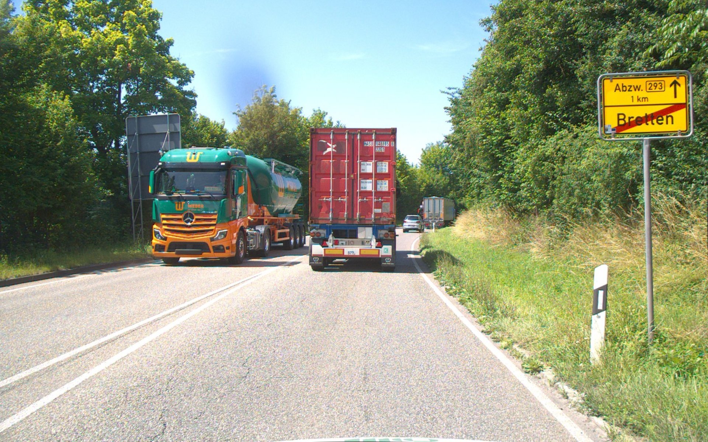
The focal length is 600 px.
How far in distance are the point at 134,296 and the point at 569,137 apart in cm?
1048

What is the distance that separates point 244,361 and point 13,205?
54.2ft

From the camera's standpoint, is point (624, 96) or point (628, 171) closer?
point (624, 96)

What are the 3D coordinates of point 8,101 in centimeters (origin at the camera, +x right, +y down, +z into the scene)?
(-1088, -343, 1844)

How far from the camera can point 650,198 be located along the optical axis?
11.7 metres

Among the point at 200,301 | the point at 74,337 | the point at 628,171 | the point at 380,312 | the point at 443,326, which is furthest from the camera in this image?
the point at 628,171

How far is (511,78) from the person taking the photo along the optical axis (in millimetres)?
20269

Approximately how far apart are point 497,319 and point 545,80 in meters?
11.2

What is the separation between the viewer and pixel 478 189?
117 ft

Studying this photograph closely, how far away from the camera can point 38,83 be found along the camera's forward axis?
60.8ft

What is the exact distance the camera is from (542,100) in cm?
1704

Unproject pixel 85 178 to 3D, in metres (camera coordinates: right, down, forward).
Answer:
(-10.15, -1.36, 22.03)

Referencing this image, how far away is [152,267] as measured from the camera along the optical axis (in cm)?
1740

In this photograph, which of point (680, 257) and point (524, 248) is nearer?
point (680, 257)

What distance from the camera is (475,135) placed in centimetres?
2422

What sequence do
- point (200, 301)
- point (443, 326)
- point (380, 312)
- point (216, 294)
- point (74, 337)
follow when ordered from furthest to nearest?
1. point (216, 294)
2. point (200, 301)
3. point (380, 312)
4. point (443, 326)
5. point (74, 337)

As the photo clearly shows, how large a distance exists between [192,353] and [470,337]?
343 centimetres

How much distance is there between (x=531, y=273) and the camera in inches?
533

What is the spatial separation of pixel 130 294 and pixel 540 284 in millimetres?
8053

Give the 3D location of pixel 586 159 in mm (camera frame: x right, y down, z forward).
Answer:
(4801, -1174, 12616)

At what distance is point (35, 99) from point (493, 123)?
1752 cm

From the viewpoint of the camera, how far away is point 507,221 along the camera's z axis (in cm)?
2041

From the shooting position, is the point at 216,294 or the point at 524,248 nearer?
the point at 216,294
